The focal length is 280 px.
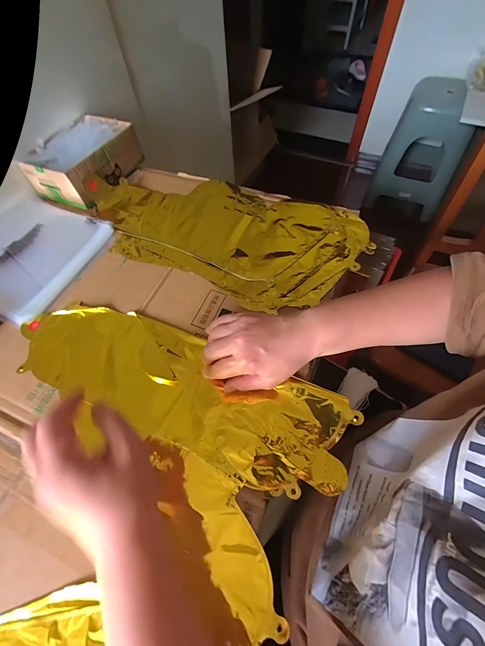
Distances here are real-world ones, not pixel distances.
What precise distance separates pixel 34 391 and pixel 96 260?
22.0cm

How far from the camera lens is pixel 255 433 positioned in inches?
12.49

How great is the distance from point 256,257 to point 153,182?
0.973 feet

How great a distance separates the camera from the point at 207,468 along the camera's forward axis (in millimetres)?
303

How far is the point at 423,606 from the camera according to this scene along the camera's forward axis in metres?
0.167

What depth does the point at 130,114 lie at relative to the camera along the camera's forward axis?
2.213ft

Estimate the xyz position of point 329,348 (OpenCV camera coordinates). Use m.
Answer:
(0.095, 0.028, 0.310)

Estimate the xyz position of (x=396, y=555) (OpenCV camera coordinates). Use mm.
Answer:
(108, 162, 198)

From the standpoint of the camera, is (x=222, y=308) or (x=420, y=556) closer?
(x=420, y=556)

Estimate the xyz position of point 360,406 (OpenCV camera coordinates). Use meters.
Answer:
(0.207, 0.147, 0.500)

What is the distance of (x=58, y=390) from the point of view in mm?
355

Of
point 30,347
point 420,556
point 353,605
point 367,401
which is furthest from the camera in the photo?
point 367,401

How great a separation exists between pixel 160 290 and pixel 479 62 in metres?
2.482

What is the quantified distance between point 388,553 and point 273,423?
146mm

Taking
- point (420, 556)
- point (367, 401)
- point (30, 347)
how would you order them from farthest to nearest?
point (367, 401), point (30, 347), point (420, 556)

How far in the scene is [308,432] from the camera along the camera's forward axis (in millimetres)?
317

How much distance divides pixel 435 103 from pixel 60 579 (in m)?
2.116

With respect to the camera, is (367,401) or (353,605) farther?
(367,401)

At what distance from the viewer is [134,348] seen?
1.225 feet

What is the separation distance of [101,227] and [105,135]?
20.4 cm

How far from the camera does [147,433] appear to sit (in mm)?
321

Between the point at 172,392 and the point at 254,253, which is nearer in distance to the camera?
the point at 172,392

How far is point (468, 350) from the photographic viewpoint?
334mm
